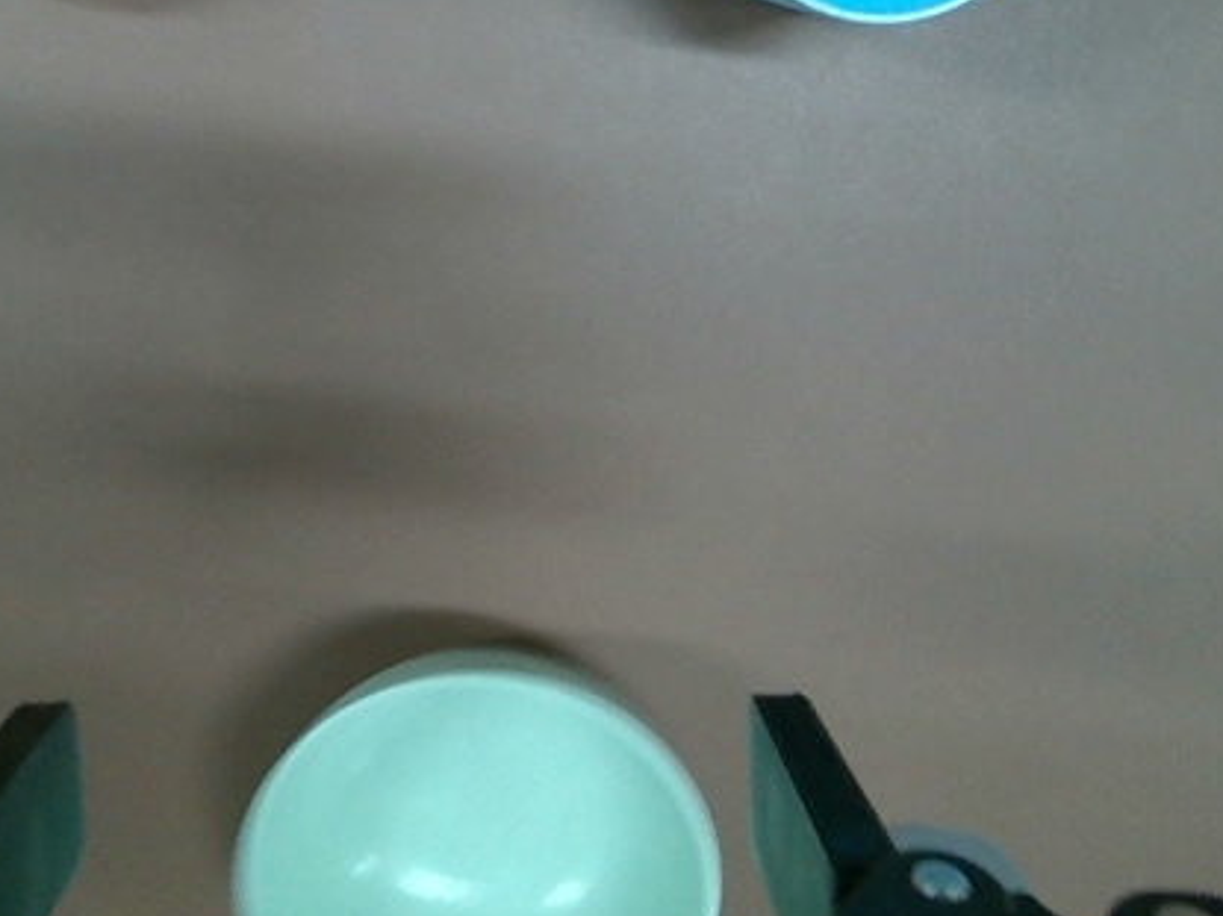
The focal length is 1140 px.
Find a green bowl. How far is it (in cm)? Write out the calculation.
Pixel: (475, 837)
Opposite edges: (246, 826), (711, 826)
Span in pixels = 711 - 246 = 465 px
Actual span ≈ 13.7 cm
Distance from the camera = focal length × actual span / span in pixels = 1140 × 13.7 / 465 = 33.6 cm
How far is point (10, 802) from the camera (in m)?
0.13
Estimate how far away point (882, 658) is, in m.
0.36
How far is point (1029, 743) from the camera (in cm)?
36.3
